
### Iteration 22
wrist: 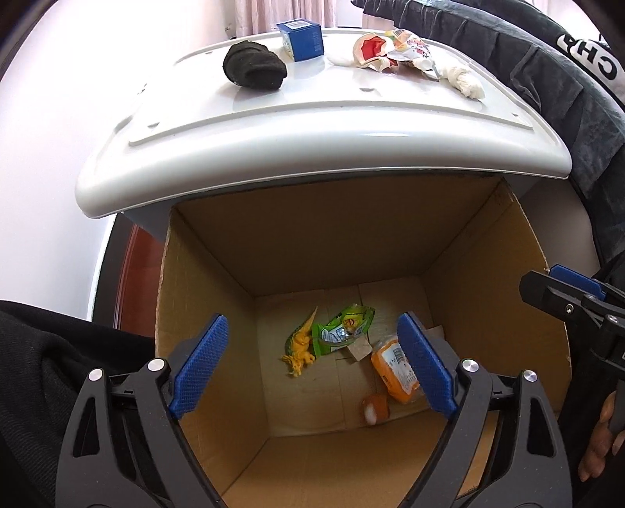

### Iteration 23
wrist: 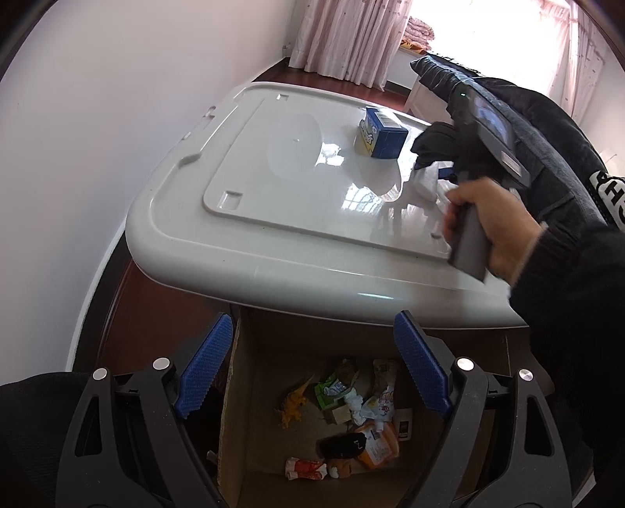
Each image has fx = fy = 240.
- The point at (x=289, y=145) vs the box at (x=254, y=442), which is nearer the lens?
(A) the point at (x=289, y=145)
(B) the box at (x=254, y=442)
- (A)
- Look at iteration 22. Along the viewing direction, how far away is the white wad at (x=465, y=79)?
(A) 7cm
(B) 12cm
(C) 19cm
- (C)
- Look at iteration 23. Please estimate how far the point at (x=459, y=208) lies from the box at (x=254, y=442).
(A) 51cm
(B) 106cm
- (A)
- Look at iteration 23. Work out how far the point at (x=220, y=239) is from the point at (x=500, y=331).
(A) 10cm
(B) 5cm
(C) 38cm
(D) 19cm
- (C)
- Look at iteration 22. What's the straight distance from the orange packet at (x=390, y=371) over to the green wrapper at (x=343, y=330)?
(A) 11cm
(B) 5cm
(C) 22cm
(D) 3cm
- (A)
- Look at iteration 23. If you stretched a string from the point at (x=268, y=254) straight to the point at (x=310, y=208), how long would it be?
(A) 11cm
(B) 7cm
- (B)
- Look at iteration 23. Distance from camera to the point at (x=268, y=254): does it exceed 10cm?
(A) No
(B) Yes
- (B)
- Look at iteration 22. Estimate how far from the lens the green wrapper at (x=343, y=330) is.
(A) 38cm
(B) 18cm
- (A)
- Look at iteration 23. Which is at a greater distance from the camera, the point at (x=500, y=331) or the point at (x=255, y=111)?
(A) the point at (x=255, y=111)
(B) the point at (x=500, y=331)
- (A)
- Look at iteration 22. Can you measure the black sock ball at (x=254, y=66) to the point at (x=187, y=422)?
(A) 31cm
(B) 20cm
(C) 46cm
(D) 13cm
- (A)
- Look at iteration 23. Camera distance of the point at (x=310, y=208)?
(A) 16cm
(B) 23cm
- (B)
